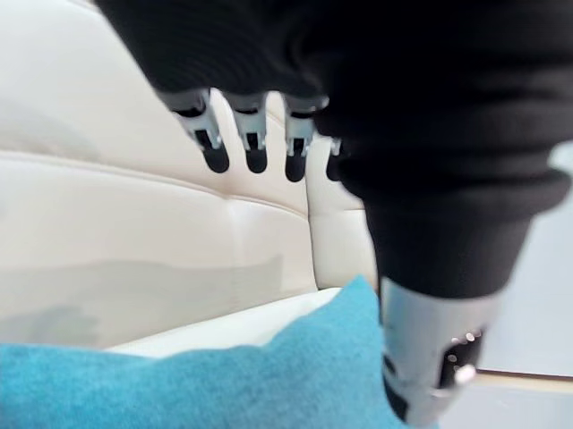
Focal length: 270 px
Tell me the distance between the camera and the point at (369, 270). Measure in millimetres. It's roughly 592 mm from the lens.
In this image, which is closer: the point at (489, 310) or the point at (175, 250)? The point at (489, 310) is nearer the lens.
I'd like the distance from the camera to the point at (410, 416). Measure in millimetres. Roughly 85 mm from the viewpoint.
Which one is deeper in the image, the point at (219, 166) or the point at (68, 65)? That would be the point at (68, 65).
